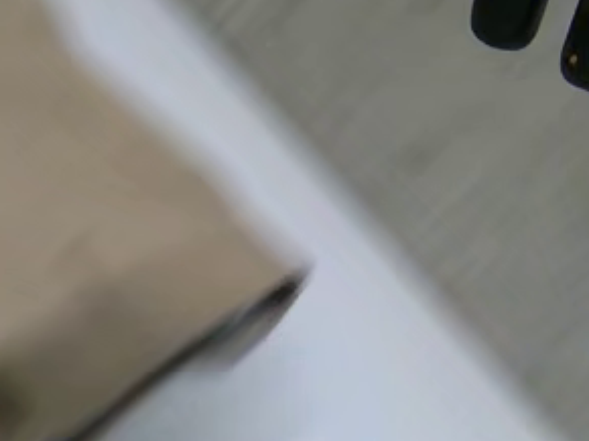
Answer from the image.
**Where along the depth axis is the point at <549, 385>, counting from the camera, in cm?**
63.6 cm.

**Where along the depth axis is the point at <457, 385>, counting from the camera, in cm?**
56.1 cm.

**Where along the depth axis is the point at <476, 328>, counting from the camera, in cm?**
65.3 cm.

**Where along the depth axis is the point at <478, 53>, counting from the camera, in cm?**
62.1 cm.

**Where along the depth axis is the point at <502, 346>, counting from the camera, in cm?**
64.7 cm.

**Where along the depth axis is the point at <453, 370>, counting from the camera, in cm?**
57.6 cm.

